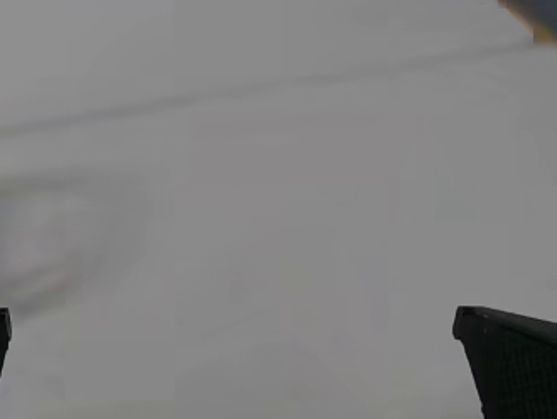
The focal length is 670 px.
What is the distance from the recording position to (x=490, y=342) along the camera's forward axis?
98mm

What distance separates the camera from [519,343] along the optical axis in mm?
91

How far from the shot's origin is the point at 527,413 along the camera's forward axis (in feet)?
0.29

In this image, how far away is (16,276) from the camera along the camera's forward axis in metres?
0.19
